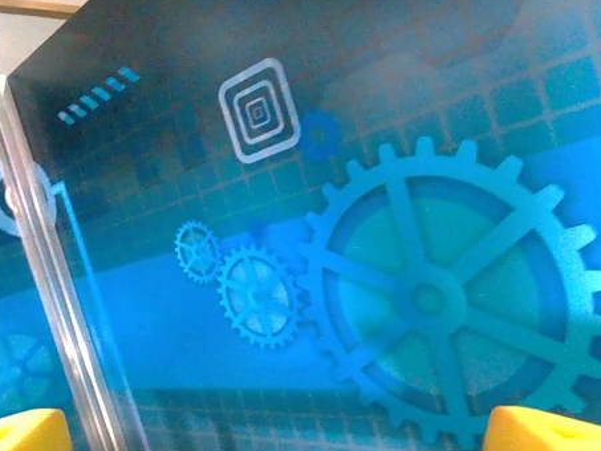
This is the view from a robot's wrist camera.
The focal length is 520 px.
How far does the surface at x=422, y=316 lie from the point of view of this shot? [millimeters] Around 481 millimeters.
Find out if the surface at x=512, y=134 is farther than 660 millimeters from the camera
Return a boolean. False
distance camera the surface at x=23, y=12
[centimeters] Somewhere near 225.7 centimeters.
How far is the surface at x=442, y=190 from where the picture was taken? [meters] It's roughly 0.448 meters from the lens.
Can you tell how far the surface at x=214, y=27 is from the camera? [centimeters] 55.8 centimeters.
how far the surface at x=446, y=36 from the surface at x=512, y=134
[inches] It's about 3.7 inches.
